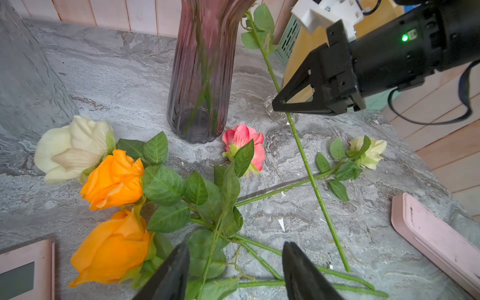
- If you push the pink case near 424,229 toward the centre of the photo, on which side of it are you, right or left?
- Right
- For the part of the pink case near 424,229 to be deleted by the crop, which half of the frame should be trimmed off, right or left?
- Right
- Scanning this photo from bottom to top, which do you reach first, the purple vase or the pink rose near 237,136?
- The pink rose
- Which of the pink rose near 237,136 or the purple vase would a wiper moving upward from the image's bottom border reach sooner?
- The pink rose
